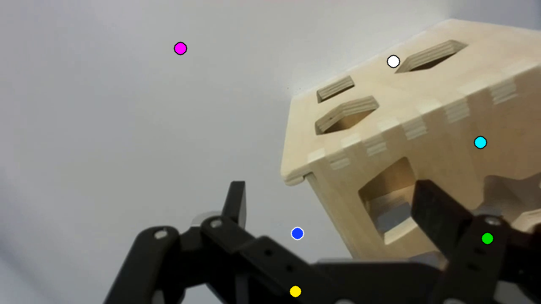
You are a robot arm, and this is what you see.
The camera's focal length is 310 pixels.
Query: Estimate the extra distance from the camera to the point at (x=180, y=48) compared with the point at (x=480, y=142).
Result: about 12.8 centimeters
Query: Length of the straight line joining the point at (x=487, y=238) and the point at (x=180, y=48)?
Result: about 26.2 centimeters
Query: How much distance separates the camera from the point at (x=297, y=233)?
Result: about 35.6 centimeters
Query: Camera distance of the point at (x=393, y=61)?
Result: about 22.9 centimeters
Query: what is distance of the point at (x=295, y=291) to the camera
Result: about 7.5 centimeters
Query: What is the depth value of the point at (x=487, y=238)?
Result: about 9.9 centimeters
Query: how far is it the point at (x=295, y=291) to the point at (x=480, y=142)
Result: about 12.5 centimeters
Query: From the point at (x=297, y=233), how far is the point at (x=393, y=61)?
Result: about 21.3 centimeters
